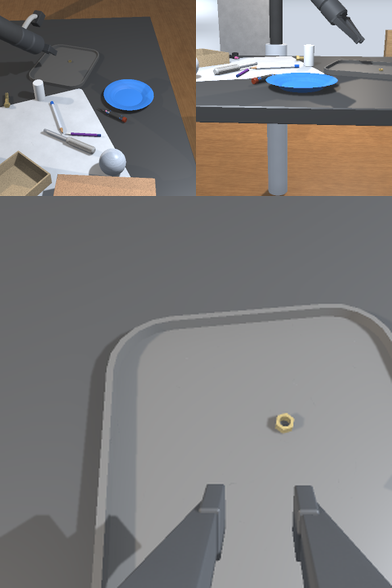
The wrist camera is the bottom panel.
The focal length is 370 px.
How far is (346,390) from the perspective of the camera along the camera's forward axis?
8.42 inches

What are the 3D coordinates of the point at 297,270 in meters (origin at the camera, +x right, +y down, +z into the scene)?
(0.082, -0.098, 0.280)

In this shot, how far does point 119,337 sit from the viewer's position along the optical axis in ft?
0.84

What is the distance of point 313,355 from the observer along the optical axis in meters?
0.23

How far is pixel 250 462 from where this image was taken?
19.6 cm

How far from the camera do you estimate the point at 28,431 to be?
0.22 m

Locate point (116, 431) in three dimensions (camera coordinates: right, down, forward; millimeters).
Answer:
(-42, 21, 215)

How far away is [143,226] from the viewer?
322 mm

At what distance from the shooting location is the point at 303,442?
199mm

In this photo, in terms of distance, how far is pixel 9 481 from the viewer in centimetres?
20.9

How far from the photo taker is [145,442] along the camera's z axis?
0.686 ft

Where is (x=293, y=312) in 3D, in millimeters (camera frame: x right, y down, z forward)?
(68, -55, 243)
